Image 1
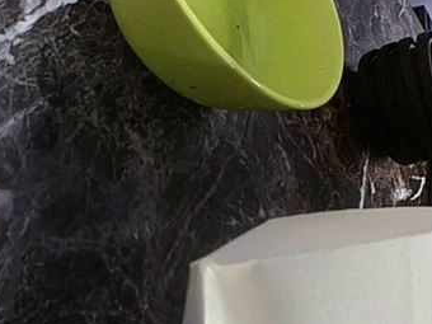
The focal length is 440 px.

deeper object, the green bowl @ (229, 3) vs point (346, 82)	point (346, 82)
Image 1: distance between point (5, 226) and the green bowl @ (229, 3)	5.8 in
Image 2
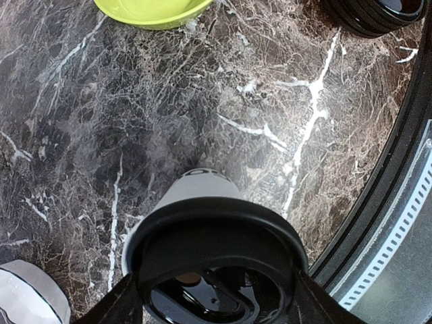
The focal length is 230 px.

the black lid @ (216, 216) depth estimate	3.3 in
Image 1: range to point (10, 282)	4.6 in
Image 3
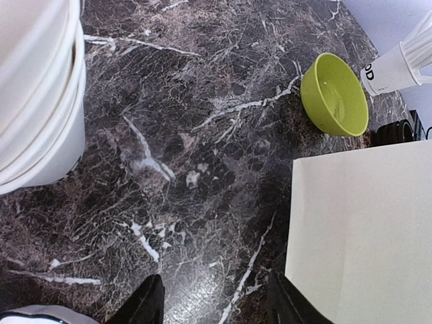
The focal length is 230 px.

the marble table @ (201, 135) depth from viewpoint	8.6 in
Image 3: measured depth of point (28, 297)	5.2 in
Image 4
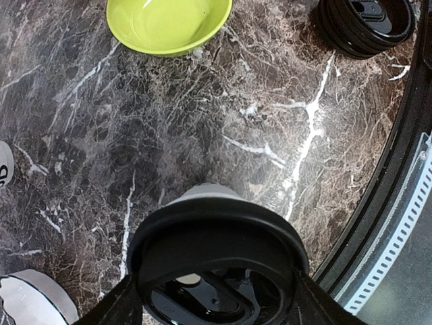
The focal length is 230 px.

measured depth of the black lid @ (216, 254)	2.9 in
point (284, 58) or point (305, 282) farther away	point (284, 58)
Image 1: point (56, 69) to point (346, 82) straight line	8.8 in
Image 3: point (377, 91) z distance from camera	14.0 in
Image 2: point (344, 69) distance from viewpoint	7.8 in
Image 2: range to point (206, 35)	7.5 in
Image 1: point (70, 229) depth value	5.3 in
